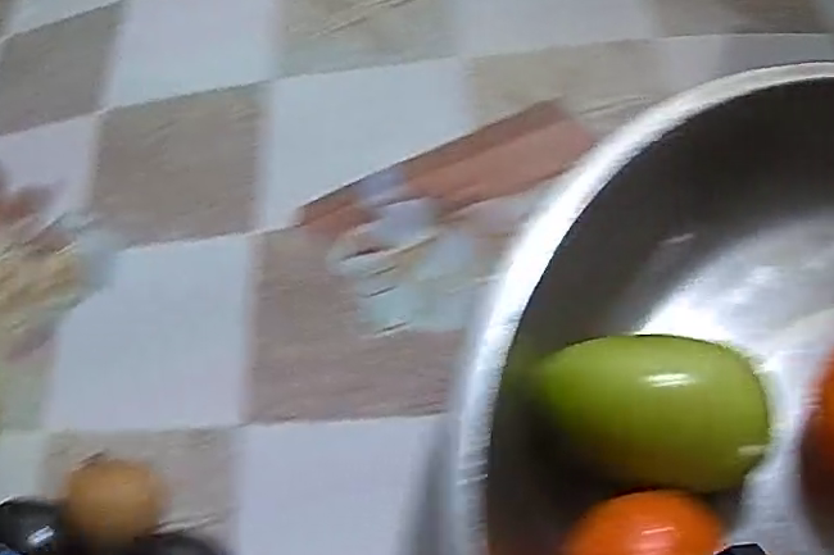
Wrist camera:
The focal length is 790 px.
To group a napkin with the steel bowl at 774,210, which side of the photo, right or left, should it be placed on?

right

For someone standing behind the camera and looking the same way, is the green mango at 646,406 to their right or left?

right

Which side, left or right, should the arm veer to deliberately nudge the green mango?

right

